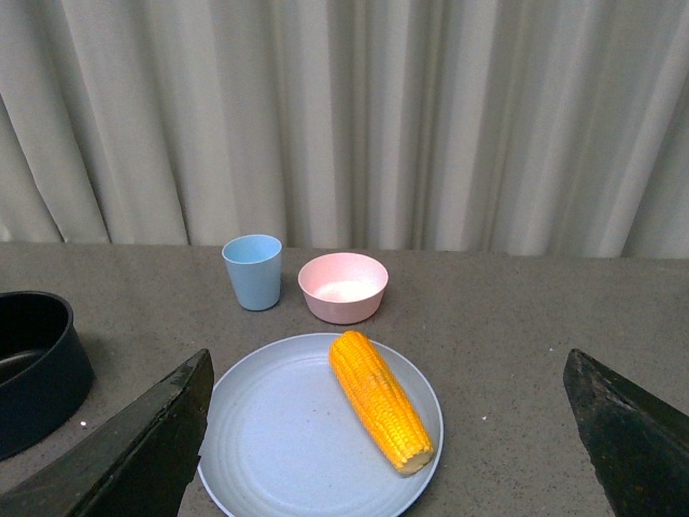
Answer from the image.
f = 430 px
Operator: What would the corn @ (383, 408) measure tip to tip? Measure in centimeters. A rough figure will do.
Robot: 15 cm
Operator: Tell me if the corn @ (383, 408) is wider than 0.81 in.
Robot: Yes
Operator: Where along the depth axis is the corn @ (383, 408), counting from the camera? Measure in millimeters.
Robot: 378 mm
